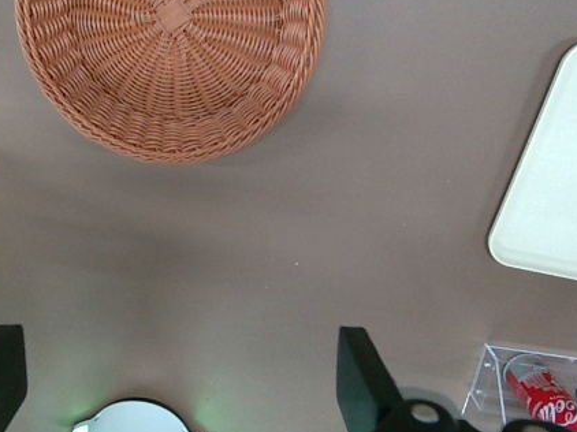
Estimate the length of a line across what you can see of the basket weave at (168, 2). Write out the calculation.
Real span ≈ 28.9 cm
Edge pixels: (17, 2), (323, 2)
Span in pixels = 323 - 17 = 306 px
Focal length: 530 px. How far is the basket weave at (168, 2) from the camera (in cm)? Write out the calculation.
Distance = focal length · real span / span in pixels = 530 · 28.9 / 306 = 50.1 cm
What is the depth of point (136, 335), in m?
0.69
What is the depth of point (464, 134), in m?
0.57
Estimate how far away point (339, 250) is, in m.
0.63
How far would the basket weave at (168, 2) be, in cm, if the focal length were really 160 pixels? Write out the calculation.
Distance = focal length · real span / span in pixels = 160 · 28.9 / 306 = 15.1 cm
